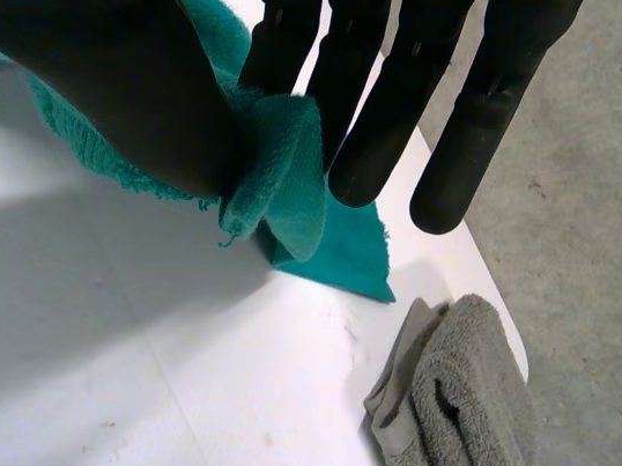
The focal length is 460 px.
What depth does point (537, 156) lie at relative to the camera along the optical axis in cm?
60.7

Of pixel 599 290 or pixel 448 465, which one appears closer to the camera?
pixel 448 465

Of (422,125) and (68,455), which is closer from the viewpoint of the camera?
(68,455)

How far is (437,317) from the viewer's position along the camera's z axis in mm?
456

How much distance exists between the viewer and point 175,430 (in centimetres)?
21.9

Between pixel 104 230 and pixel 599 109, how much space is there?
58.3cm

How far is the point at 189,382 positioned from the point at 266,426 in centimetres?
5.7

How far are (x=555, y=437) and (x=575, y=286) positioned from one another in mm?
250

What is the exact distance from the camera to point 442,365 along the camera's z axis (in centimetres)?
31.7

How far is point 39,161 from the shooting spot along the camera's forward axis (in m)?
0.213

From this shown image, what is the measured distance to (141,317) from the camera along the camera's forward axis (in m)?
0.226

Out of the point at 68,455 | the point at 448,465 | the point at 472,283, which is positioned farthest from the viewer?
the point at 472,283

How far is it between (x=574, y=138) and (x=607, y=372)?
1.078ft

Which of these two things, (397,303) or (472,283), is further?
(472,283)

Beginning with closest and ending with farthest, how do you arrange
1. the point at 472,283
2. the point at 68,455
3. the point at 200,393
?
the point at 68,455, the point at 200,393, the point at 472,283

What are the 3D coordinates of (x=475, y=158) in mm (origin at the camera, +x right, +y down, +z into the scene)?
(44, -20, 122)

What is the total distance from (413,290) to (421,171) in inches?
8.18

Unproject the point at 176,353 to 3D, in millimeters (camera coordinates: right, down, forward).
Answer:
(-69, 62, 234)

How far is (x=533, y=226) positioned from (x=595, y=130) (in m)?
0.144

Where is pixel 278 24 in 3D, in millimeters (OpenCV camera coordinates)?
(-10, -60, 130)

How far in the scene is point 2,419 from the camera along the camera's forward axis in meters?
0.168

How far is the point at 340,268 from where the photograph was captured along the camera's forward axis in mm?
371

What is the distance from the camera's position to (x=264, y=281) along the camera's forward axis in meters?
0.302
